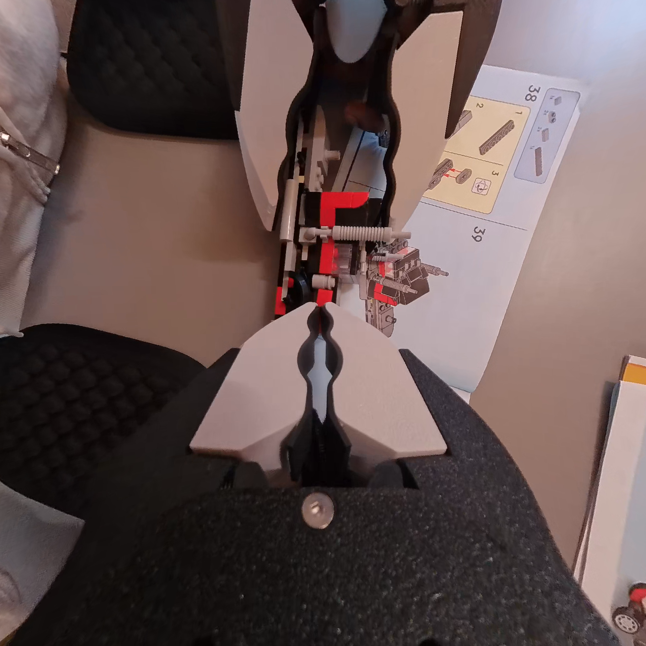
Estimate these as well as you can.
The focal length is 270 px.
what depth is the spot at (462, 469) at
The z-distance from the camera to the spot at (462, 469) is 2.4 inches.

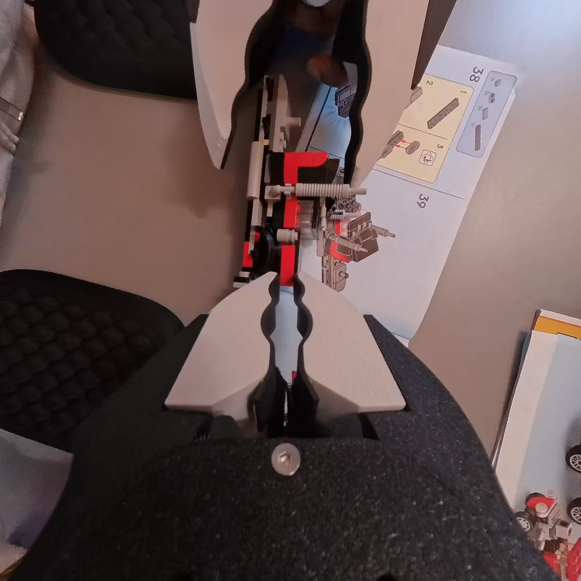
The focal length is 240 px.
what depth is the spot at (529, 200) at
The z-distance from the camera to the spot at (529, 200) is 6.4 inches.

